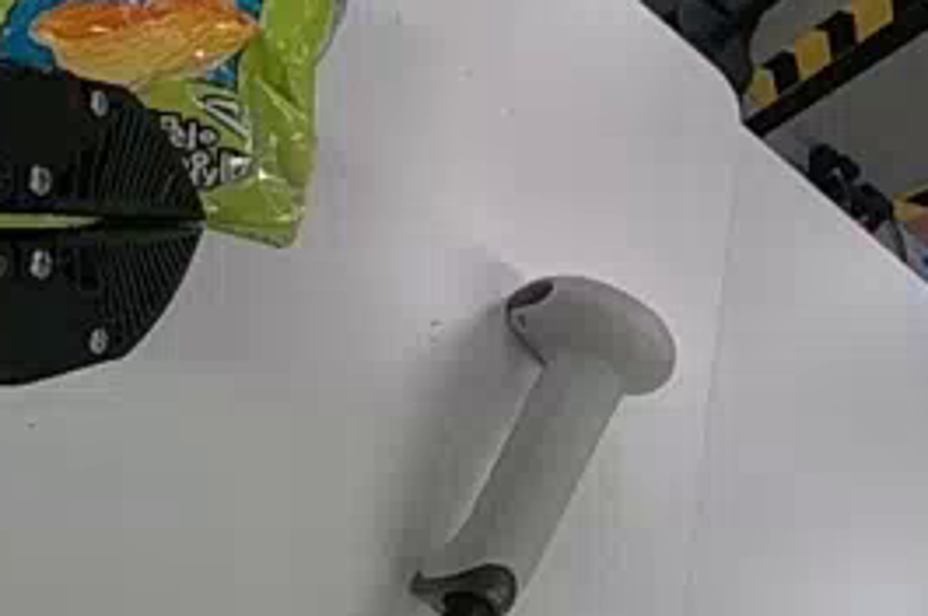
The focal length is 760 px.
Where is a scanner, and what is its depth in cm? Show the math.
Position in the image: (548, 428)
Edge pixels: (414, 594), (621, 291)
Size in pixels = √((621 - 414)² + (594 - 291)²) = 367 px
Actual size ≈ 14.7 cm
Depth = focal length × actual size / size in pixels = 760 × 14.7 / 367 = 30.4 cm
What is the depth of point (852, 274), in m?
0.689
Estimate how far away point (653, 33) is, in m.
0.601
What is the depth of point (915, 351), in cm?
68.3
